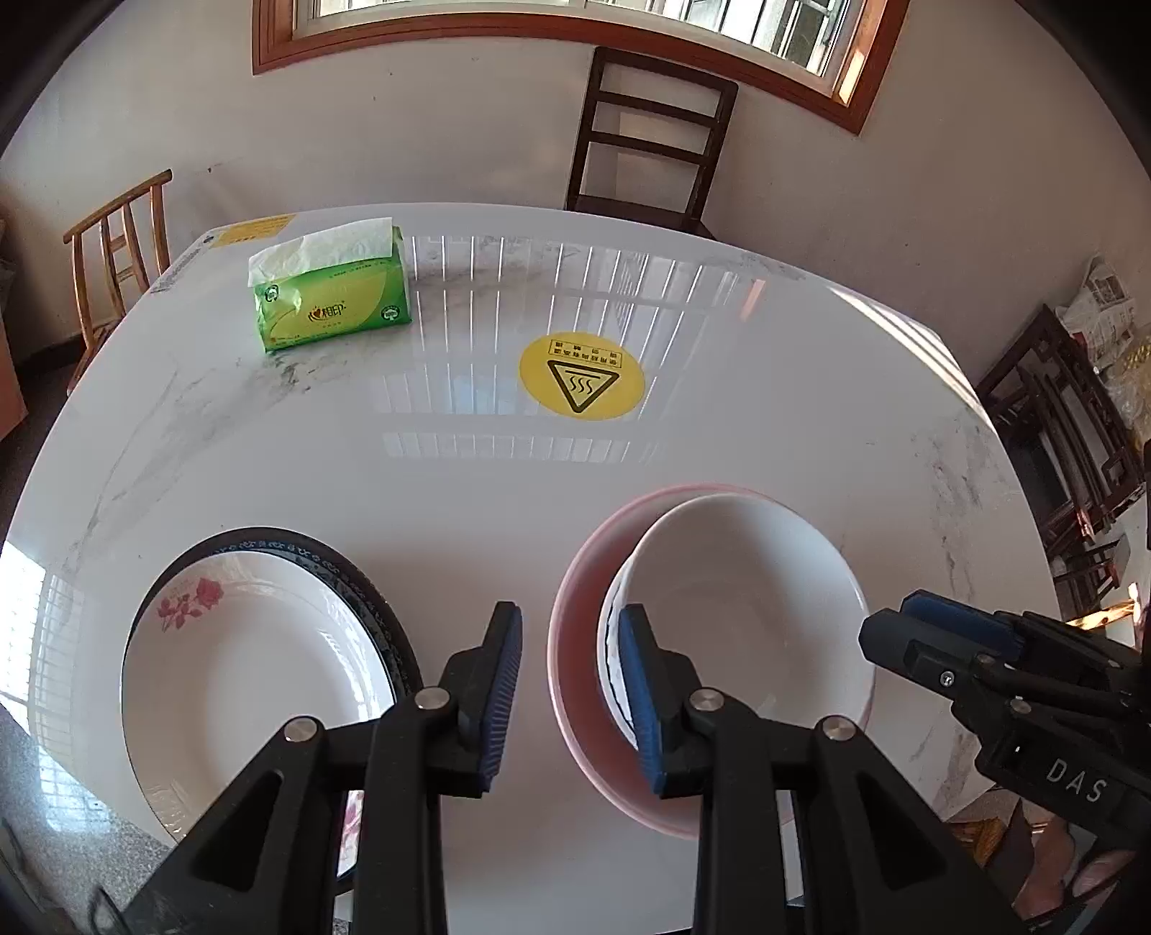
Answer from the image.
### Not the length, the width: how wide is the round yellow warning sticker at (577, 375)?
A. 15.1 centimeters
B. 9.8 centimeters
B

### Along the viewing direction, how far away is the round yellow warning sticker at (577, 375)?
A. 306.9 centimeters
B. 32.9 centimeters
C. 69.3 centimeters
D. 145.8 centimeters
B

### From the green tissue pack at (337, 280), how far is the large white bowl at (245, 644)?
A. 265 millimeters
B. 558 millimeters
A

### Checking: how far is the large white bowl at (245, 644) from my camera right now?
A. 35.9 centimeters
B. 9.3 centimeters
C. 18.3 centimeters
C

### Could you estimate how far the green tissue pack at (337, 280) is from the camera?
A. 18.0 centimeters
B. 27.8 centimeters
B

